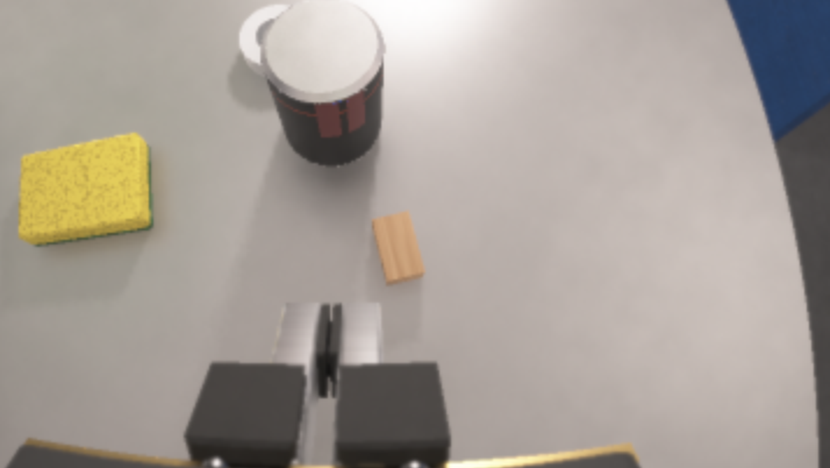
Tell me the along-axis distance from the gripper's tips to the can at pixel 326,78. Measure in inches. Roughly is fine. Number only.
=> 7
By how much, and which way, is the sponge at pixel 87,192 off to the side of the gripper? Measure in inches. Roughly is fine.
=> 8 to the left
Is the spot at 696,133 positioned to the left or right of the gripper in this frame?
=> right
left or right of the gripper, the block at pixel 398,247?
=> right
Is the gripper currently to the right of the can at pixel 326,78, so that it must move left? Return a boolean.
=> True
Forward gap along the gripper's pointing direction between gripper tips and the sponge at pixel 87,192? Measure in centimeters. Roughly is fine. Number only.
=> 23
